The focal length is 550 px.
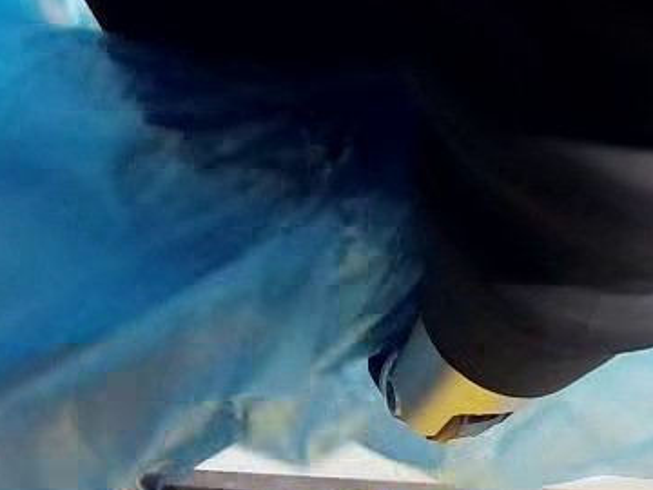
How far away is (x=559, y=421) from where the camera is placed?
11.4 cm

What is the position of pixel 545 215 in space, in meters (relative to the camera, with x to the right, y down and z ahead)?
(0.023, -0.003, 0.057)

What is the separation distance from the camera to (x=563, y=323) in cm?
6.5

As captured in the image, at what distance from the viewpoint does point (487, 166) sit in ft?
0.199

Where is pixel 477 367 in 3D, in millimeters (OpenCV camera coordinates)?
(24, 20, 86)

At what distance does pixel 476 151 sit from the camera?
0.062 metres

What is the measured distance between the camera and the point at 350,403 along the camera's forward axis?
0.413 ft

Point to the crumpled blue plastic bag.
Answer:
(66, 278)

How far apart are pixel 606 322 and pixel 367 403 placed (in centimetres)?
7.3

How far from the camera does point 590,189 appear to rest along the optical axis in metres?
0.052

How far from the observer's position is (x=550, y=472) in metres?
0.122

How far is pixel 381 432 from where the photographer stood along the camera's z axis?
13.2 cm
